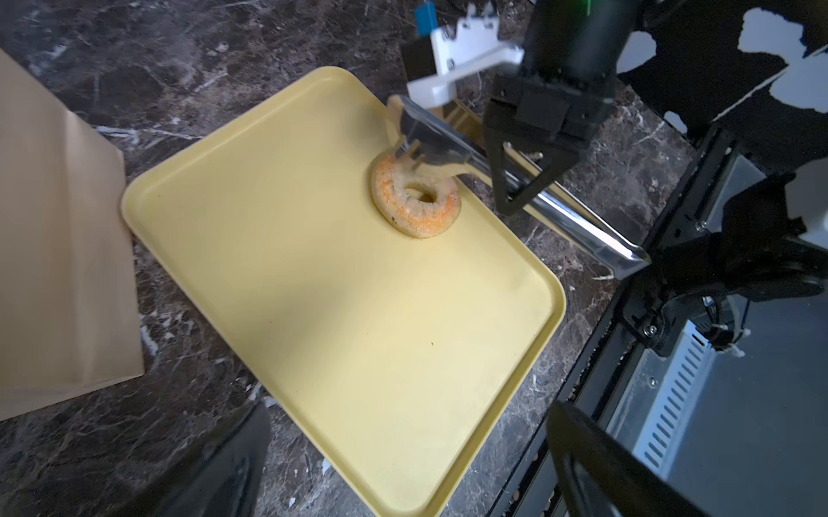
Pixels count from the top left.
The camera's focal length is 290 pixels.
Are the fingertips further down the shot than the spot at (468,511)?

no

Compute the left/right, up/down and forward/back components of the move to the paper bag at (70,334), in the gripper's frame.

left 228 millimeters, then down 47 millimeters, then forward 88 millimeters

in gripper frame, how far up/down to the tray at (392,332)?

down 105 millimeters

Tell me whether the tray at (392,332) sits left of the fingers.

yes

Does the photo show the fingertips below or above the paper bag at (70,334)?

below

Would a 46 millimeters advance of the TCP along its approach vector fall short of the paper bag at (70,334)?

yes

